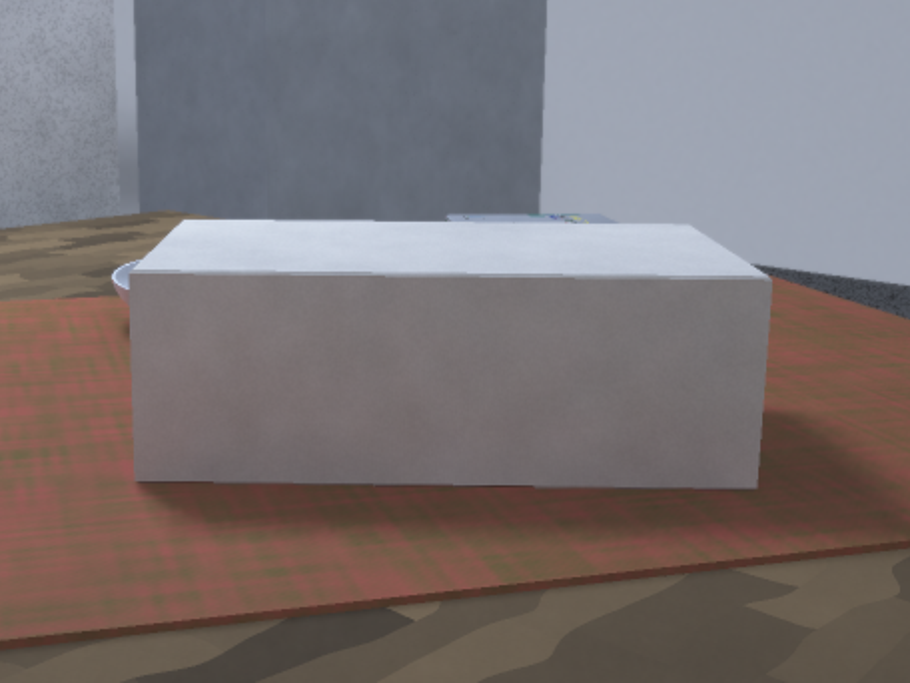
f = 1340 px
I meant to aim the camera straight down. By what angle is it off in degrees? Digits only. 77
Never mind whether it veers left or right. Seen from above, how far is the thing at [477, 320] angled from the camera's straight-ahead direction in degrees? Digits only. 87
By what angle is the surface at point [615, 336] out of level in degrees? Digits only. 90
